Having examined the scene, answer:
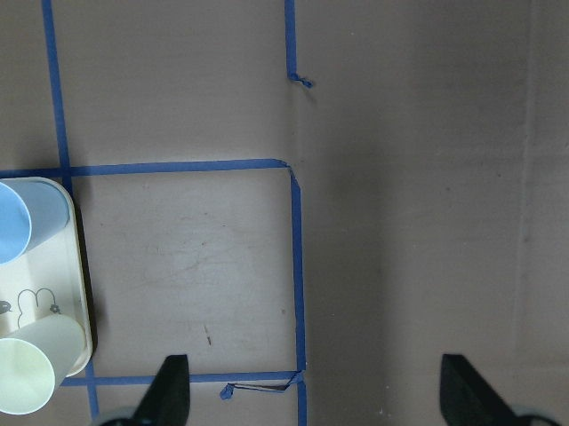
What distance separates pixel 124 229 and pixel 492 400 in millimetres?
402

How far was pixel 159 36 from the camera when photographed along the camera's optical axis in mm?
409

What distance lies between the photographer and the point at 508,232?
0.438m

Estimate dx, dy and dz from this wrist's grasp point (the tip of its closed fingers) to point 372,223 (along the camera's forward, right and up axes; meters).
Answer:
(0.278, 0.078, 0.048)

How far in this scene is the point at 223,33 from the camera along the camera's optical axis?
0.408m

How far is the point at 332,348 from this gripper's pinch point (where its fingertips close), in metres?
0.317

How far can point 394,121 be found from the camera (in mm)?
421

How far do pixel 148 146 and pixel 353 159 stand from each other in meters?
0.213

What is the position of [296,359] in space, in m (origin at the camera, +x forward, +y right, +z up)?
(0.463, 0.011, -0.163)

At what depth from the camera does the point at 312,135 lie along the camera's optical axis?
423 mm

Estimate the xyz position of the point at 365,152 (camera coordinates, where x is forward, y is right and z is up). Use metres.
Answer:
(0.426, 0.082, 0.065)

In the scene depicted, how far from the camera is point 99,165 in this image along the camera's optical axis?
0.431m

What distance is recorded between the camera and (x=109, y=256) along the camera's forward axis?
17.57 inches

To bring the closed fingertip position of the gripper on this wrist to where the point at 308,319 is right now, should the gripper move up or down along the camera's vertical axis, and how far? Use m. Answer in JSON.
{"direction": "down", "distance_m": 0.059}

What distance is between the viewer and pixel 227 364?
0.465 meters

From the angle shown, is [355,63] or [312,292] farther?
[312,292]

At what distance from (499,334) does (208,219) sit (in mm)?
344

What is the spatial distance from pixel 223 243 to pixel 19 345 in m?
0.239

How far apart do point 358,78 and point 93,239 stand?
0.325 meters

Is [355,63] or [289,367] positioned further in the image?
[289,367]

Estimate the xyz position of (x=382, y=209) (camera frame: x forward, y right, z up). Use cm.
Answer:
(43.5, 10.1, 0.6)

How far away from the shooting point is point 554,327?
45.5 cm

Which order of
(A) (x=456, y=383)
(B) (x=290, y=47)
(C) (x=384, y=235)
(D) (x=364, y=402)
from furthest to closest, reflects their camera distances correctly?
(D) (x=364, y=402), (C) (x=384, y=235), (B) (x=290, y=47), (A) (x=456, y=383)

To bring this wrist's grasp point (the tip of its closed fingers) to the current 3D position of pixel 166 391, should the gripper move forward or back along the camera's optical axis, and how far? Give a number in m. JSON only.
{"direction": "back", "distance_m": 0.042}

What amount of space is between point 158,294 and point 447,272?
0.315m

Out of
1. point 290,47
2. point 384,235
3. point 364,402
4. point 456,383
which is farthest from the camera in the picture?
point 364,402
